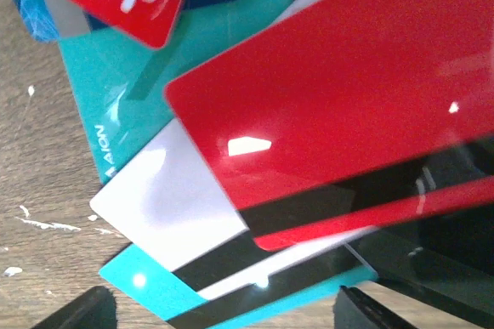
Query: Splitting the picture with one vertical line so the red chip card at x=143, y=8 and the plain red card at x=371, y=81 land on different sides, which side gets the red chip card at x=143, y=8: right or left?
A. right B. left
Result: B
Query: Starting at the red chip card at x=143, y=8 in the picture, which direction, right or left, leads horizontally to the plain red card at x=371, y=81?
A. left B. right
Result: B
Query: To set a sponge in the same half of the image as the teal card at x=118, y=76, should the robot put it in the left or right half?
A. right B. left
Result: B
